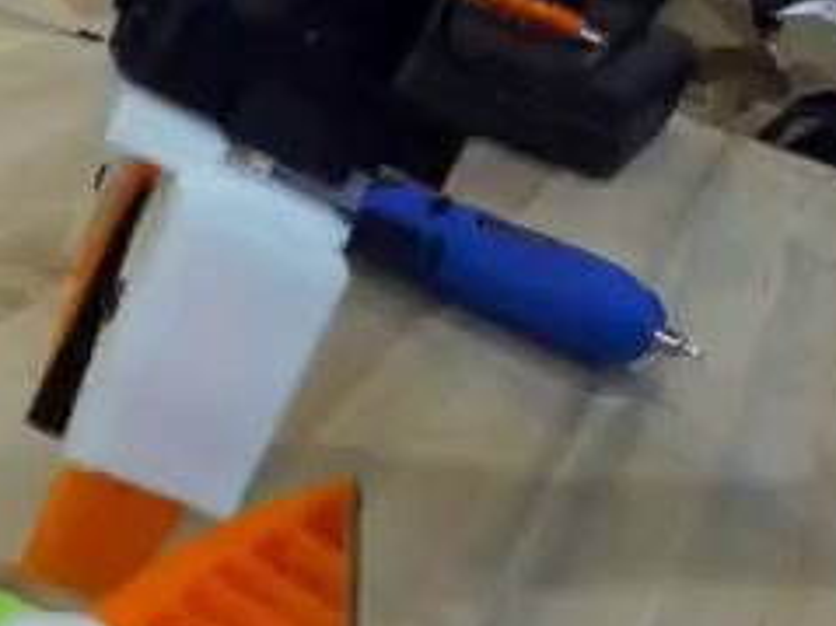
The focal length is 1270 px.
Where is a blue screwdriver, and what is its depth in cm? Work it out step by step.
Location: (557, 295)
Edges: (505, 328), (546, 239)
Span in pixels = √((546 − 505)² + (328 − 239)²) = 98 px
True span ≈ 4.4 cm
Depth = focal length × true span / span in pixels = 1270 × 4.4 / 98 = 57.0 cm
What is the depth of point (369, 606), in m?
0.424
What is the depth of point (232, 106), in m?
0.235
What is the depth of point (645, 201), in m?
0.769
